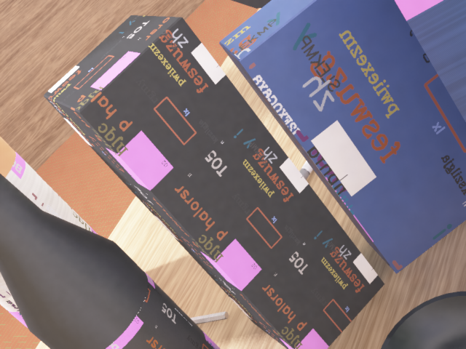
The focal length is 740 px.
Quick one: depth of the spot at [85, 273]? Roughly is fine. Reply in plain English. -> The camera is 0.35 m from the spot at [85, 273].
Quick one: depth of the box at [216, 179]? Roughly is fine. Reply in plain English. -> The camera is 0.38 m from the box at [216, 179].
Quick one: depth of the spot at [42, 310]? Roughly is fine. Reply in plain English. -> The camera is 0.35 m from the spot at [42, 310].
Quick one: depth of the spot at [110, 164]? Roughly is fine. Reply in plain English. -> The camera is 0.41 m from the spot at [110, 164].
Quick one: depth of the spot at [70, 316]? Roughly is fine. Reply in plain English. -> The camera is 0.35 m from the spot at [70, 316].
